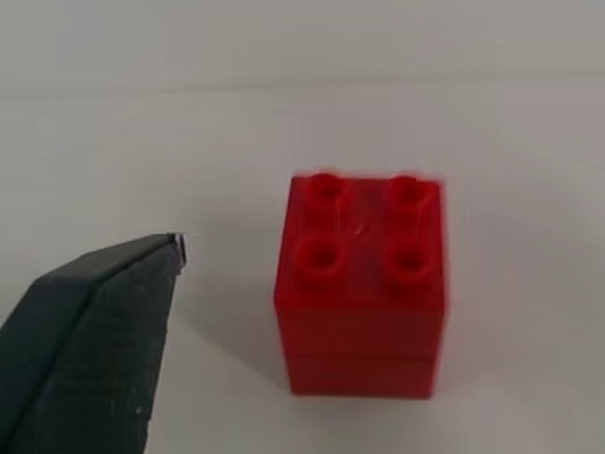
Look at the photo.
<question>depth from camera for the small red studded plastic cube at 363,285
A) 37 cm
B) 26 cm
C) 13 cm
D) 18 cm</question>
<answer>C) 13 cm</answer>
<question>What's the distance to the spot at pixel 51,437 from the camera position?
A) 14 cm
B) 7 cm</question>
<answer>B) 7 cm</answer>
<question>Where along the depth axis is the spot at pixel 415,250, counting from the camera?
A) 39 cm
B) 22 cm
C) 13 cm
D) 67 cm</question>
<answer>C) 13 cm</answer>
<question>how far away is the spot at pixel 45,395 from the camera in this shot
A) 14 cm
B) 6 cm
C) 3 cm</question>
<answer>B) 6 cm</answer>
<question>Say whether the spot at pixel 408,369 is located less than 26 cm from the camera that shot this.
A) Yes
B) No</question>
<answer>A) Yes</answer>
